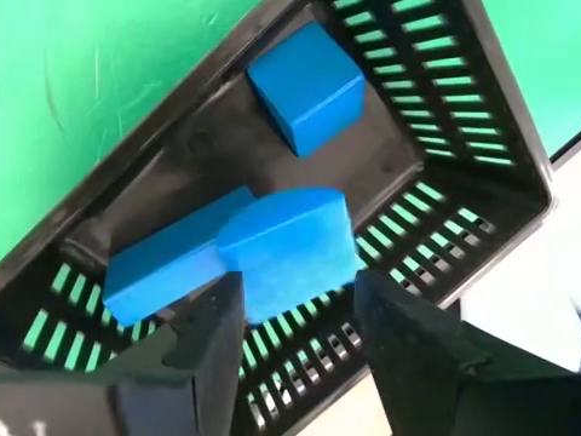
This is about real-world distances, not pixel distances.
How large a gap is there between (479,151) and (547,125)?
0.287 ft

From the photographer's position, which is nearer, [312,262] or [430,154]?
[312,262]

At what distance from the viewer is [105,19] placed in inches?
4.52

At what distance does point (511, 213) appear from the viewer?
14.1 centimetres

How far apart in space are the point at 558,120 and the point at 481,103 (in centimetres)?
11.0

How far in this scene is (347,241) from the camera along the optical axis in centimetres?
11.6

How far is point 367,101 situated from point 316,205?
0.219 ft

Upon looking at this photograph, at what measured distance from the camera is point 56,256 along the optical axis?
0.130 metres

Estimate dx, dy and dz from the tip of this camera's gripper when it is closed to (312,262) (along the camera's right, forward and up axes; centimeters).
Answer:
(0.5, 0.6, 0.7)

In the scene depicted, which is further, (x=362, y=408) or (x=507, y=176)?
(x=362, y=408)

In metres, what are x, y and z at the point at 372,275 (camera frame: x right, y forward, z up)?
(0.020, 0.101, -0.015)

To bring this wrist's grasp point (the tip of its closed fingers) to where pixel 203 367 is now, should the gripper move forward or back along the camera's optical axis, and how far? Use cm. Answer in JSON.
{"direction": "back", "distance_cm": 4.9}

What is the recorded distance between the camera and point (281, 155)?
154 millimetres

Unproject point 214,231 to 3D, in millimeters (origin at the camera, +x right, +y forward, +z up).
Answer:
(-25, 129, -5)

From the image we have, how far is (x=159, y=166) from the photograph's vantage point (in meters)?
0.139

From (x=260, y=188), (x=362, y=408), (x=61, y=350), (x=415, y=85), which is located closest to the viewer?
(x=61, y=350)

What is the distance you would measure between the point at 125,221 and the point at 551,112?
20.3cm

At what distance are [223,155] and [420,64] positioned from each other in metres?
0.073

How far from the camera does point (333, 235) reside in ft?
0.374

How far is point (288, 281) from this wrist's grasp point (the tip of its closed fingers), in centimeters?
0.7

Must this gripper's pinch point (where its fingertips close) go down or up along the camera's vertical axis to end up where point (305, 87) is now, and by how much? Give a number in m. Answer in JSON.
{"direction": "up", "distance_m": 0.062}

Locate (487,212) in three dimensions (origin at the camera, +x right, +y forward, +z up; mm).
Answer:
(71, 146, 2)

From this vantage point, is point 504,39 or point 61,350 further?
point 504,39

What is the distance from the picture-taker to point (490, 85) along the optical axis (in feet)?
0.375

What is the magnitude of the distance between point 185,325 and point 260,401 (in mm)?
97

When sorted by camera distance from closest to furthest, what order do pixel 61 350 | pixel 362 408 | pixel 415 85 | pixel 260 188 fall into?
1. pixel 61 350
2. pixel 415 85
3. pixel 260 188
4. pixel 362 408

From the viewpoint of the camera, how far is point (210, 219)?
0.137 m
